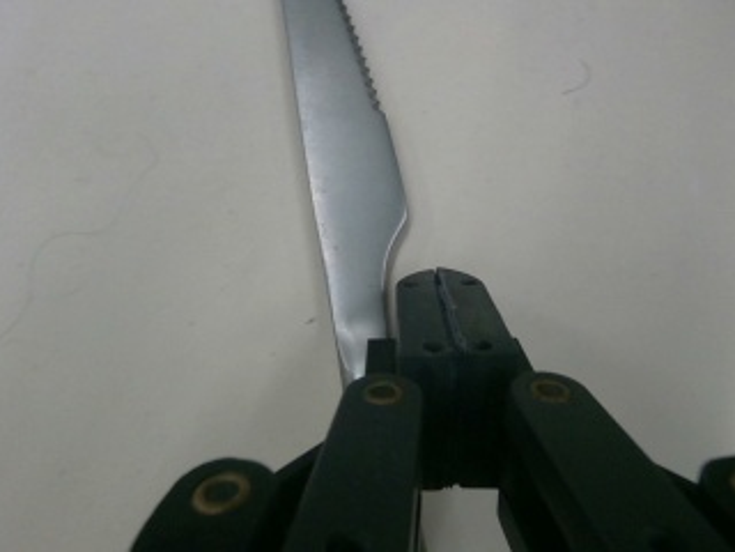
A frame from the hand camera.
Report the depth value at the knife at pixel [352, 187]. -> Roughly 4.7 inches.
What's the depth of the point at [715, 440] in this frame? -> Looks like 4.3 inches.
